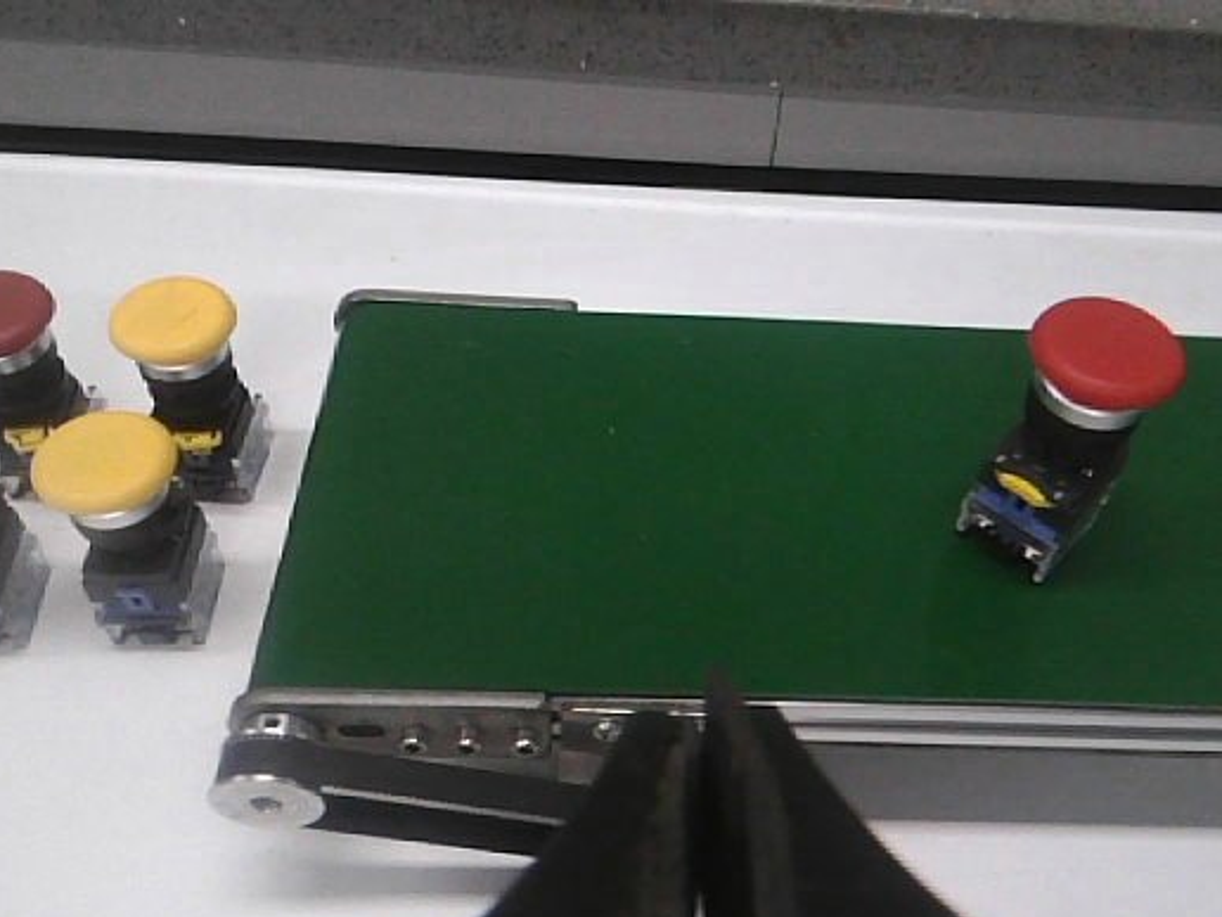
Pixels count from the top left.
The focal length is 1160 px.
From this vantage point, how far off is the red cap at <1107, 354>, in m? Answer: About 0.303 meters from the camera.
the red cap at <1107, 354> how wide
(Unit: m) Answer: 0.039 meters, roughly.
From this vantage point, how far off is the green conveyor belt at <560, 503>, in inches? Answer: Approximately 13.6 inches.
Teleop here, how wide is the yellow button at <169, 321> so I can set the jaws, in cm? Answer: Best guess: 3.8 centimeters.
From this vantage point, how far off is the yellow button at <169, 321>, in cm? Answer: I'd estimate 37.5 centimeters.
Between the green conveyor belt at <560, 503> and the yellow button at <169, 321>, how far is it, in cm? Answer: About 14.3 centimeters, straight-line.
